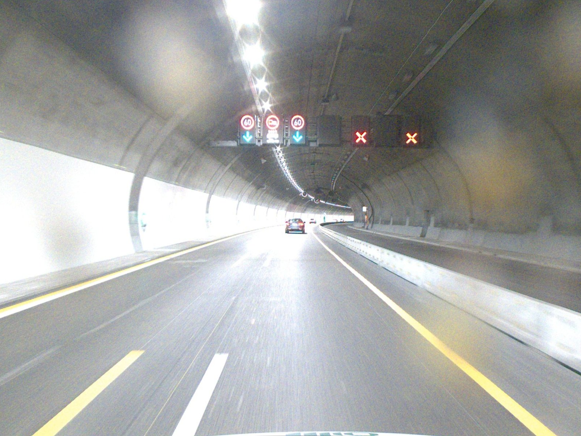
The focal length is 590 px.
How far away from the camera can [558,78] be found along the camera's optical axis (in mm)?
18473

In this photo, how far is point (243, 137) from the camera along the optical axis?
31.4 meters

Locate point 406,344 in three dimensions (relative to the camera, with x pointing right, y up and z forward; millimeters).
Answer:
(1402, -1457, 7096)

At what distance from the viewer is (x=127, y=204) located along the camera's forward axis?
2299cm

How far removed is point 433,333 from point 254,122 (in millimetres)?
24704

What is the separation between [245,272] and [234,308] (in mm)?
6306

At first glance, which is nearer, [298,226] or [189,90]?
[189,90]

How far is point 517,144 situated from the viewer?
81.4ft

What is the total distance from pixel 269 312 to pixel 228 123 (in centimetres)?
2355

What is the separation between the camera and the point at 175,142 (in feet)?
86.2

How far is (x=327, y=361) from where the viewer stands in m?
6.26

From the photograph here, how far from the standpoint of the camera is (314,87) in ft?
103

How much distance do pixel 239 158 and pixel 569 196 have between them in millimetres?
27694

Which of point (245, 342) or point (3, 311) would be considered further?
point (3, 311)

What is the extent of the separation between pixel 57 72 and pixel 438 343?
1035cm

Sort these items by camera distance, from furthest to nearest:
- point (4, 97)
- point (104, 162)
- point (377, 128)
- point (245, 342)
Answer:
point (377, 128)
point (104, 162)
point (4, 97)
point (245, 342)

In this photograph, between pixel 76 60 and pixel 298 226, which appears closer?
pixel 76 60

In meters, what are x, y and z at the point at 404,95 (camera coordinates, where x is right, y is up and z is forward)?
(5.81, 5.91, 29.75)

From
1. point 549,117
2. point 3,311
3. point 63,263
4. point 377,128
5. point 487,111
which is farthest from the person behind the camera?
point 377,128

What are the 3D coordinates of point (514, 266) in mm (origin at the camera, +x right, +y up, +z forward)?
(7223, -1485, 18803)

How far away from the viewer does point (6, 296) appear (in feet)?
35.3

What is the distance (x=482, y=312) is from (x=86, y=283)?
8.67 meters

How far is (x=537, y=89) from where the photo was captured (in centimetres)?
2001
